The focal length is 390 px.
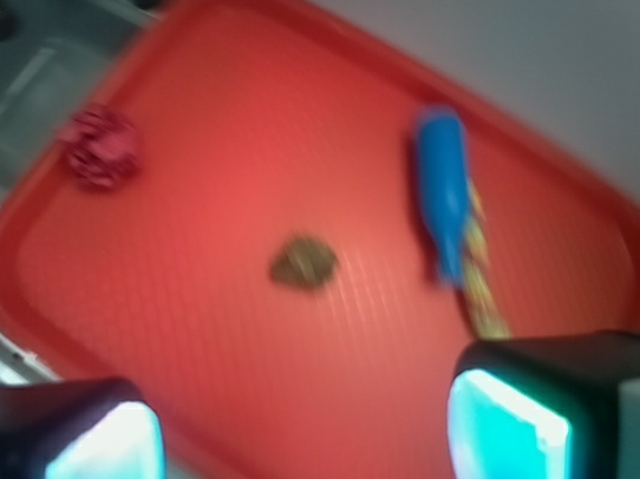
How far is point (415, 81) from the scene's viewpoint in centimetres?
27.6

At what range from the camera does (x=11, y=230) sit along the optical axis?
0.734 feet

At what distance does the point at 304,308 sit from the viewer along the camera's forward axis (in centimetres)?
24.0

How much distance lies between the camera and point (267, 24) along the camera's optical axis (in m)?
0.284

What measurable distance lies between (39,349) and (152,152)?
0.453 ft

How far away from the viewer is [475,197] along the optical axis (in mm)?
261

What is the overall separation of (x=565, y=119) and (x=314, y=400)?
10.59 inches

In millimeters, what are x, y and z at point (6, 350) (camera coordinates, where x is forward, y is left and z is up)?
(215, 189, -67)

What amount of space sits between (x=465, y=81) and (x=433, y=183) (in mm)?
98

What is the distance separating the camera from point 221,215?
0.248 meters

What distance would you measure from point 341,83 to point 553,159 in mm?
159

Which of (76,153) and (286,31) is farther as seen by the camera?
(286,31)

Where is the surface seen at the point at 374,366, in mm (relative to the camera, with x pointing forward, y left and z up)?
(236, -33, -77)

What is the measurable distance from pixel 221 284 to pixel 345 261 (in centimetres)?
7.9

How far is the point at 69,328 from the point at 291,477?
0.520 ft

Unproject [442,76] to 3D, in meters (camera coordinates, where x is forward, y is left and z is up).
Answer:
(0.278, -0.088, 0.117)

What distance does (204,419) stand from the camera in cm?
21.9

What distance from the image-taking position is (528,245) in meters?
0.263

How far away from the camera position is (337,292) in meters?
0.244
